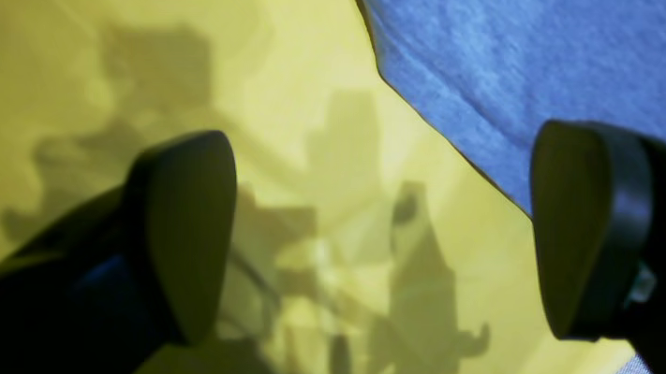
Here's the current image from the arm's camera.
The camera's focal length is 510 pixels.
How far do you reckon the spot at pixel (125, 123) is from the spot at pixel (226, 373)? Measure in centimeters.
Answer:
13.0 centimeters
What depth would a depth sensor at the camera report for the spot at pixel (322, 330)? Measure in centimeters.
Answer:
25.7 centimeters
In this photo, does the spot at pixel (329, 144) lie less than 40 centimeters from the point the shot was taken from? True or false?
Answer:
true
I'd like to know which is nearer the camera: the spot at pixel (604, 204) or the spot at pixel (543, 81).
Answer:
the spot at pixel (604, 204)
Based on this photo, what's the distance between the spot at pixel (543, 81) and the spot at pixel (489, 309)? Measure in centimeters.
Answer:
11.8 centimeters
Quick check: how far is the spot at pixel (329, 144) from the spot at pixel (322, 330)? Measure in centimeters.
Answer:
9.3 centimeters
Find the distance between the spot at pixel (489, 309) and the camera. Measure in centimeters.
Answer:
25.7 centimeters
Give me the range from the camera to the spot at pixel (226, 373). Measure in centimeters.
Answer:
26.2 centimeters
